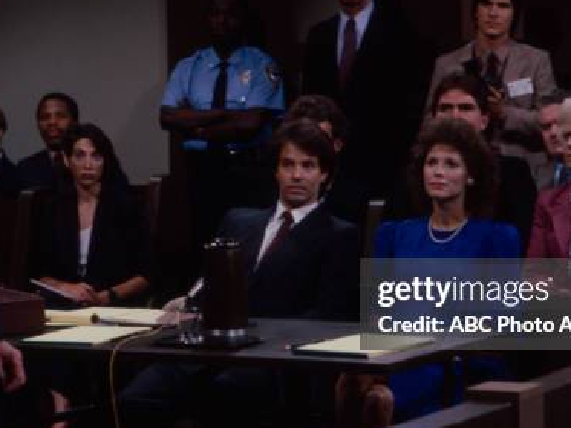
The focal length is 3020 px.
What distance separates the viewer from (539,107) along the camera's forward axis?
10.7 m

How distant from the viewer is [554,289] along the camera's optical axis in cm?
866

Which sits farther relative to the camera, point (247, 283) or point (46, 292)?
point (46, 292)

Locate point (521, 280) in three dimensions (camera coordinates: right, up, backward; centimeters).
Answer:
(65, -18, -829)

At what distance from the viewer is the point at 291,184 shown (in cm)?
879

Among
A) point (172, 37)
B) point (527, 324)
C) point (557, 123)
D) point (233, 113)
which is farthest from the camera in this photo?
point (172, 37)

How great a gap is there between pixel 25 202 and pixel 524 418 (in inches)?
292

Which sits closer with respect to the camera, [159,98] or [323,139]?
[323,139]

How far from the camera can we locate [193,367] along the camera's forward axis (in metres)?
8.46

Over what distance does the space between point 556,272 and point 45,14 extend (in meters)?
6.88

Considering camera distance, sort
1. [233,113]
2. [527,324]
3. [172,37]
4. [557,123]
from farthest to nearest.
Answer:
[172,37] → [233,113] → [557,123] → [527,324]

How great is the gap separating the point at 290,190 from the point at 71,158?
9.29ft

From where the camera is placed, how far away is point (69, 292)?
36.3ft

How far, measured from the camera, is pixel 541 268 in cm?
911

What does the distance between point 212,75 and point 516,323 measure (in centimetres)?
500

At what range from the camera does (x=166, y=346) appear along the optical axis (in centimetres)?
727

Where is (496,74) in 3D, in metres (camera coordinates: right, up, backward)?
(0.75, 0.50, -10.80)

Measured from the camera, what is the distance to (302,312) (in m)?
8.62

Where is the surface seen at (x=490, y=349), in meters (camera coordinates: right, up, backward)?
(0.50, -0.33, -7.31)

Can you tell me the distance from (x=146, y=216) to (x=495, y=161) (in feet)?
11.7

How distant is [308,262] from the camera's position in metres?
8.59

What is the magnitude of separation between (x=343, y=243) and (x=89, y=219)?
10.00ft

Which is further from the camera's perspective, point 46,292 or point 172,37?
point 172,37
